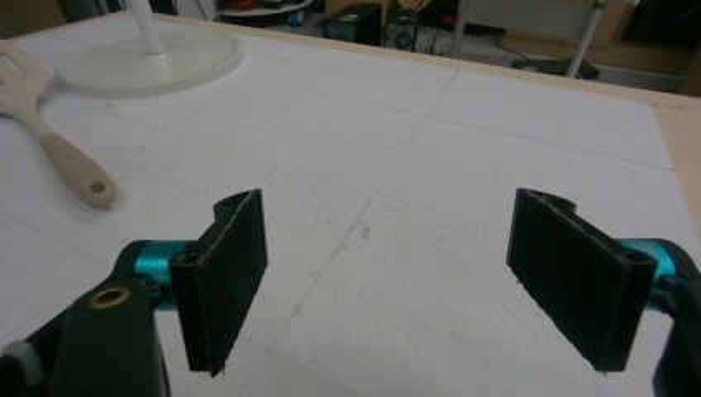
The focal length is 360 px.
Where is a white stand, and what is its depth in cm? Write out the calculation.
Location: (152, 63)
Opposite edges: (73, 54), (238, 40)
Span in the image = √((238 - 73)² + (54 - 40)²) = 166 px
True span ≈ 19.7 cm
Distance from the camera = focal length × true span / span in the image = 360 × 19.7 / 166 = 42.7 cm
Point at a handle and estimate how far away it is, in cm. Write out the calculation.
Location: (86, 177)
Opposite edges: (64, 182), (88, 158)
Span in the image = √((88 - 64)² + (182 - 158)²) = 34 px
True span ≈ 2.2 cm
Distance from the camera = focal length × true span / span in the image = 360 × 2.2 / 34 = 23.3 cm
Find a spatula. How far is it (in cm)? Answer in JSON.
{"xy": [25, 78], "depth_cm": 39.6}
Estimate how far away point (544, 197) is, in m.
0.09
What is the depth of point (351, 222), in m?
0.23
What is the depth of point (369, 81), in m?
0.40
